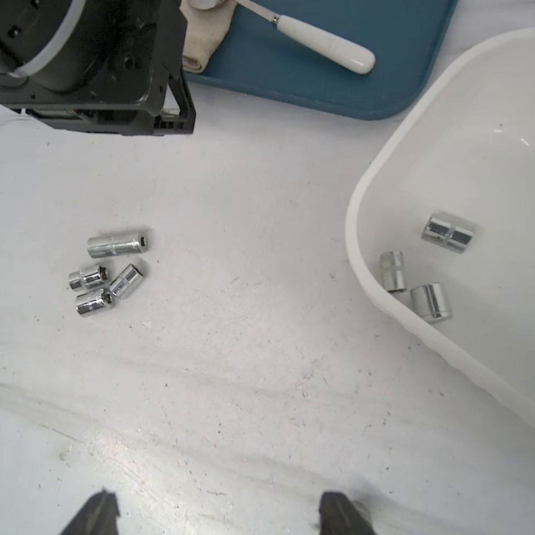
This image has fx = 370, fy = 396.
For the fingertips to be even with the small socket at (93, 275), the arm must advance 0.218 m.
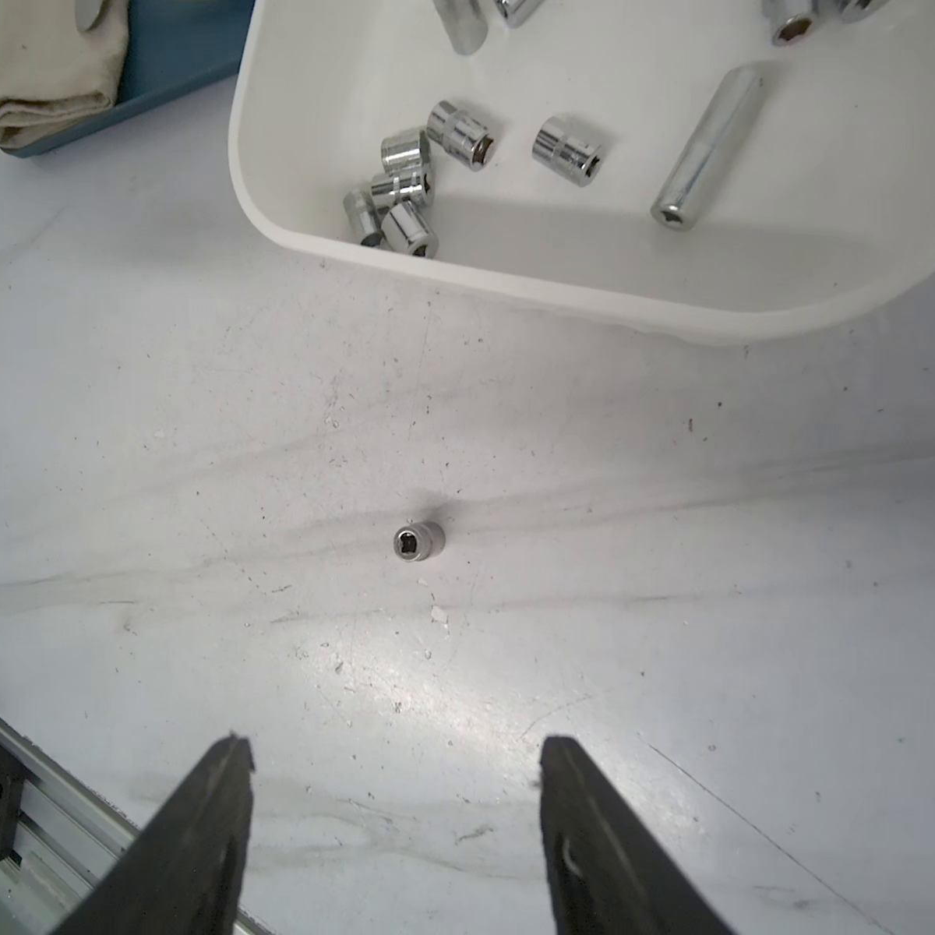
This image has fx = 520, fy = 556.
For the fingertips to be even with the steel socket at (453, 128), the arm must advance 0.208 m.
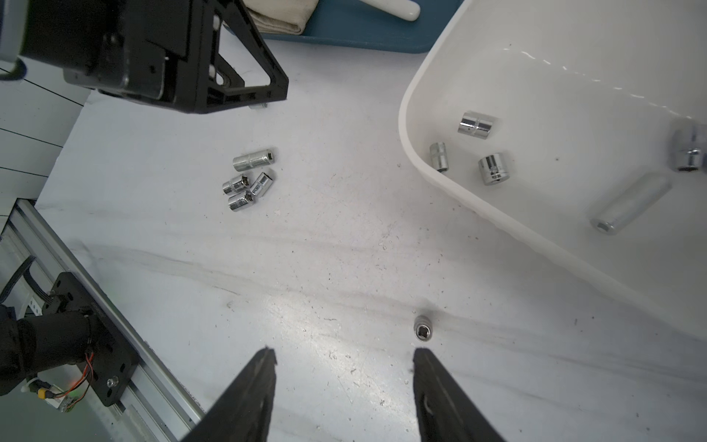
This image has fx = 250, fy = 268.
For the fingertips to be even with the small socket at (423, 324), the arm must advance 0.086 m.
